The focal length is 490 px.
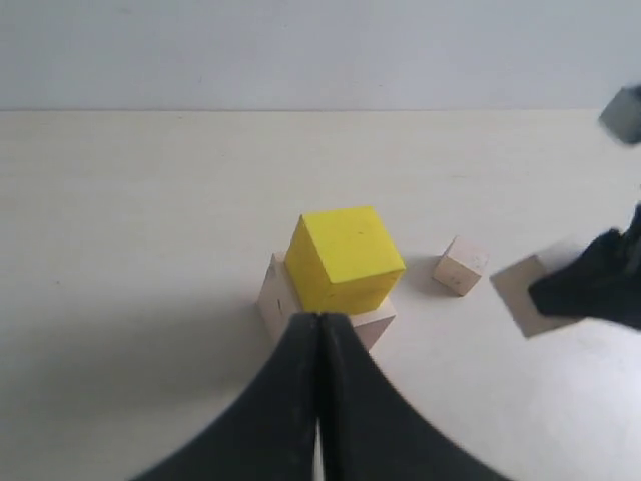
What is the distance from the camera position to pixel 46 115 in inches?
21.42

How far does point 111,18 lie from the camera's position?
0.494 meters

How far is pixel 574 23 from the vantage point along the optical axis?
2.315ft

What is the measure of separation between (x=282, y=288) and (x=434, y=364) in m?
0.175

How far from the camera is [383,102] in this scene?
70.9cm

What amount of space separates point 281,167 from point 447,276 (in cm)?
22.6

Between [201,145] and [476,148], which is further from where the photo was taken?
[476,148]

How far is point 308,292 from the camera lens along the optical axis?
1.179 ft

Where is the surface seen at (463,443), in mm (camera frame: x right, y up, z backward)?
(123, -191, -423)

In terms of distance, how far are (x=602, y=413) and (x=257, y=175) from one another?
1.397 ft

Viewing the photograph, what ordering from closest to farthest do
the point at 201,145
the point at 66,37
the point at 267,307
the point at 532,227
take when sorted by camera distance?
the point at 267,307 → the point at 66,37 → the point at 201,145 → the point at 532,227

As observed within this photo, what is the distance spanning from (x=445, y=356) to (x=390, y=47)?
386mm

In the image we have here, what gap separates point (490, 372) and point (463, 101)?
0.439 meters

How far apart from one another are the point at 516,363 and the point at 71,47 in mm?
546

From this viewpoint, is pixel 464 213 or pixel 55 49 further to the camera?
pixel 464 213

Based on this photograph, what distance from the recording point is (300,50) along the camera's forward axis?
1.947 ft

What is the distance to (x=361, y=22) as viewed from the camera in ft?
1.934

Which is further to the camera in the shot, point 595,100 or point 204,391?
point 595,100

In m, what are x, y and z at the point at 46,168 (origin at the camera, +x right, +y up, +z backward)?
(-0.271, 0.050, -0.497)

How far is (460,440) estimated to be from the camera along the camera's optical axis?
423 millimetres

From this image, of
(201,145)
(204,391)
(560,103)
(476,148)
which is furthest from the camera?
(560,103)

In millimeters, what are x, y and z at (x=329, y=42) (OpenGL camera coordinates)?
(13, 213, -599)

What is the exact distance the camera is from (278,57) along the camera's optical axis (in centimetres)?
59.3
